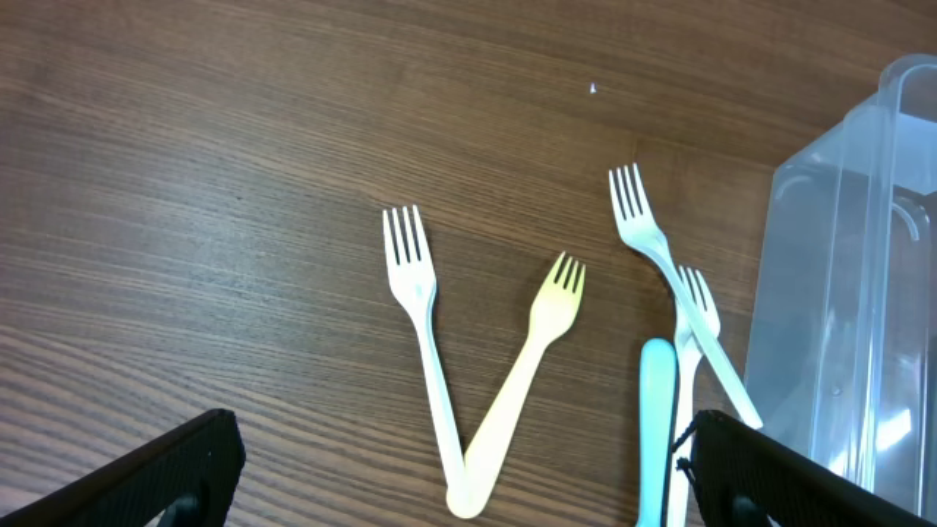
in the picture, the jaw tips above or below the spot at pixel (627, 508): above
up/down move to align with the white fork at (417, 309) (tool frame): down 2.7 in
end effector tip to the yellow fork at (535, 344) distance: 7.2 in
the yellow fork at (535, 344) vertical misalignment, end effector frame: down 3.5 in
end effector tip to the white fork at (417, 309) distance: 6.9 in
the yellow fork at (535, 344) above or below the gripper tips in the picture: above
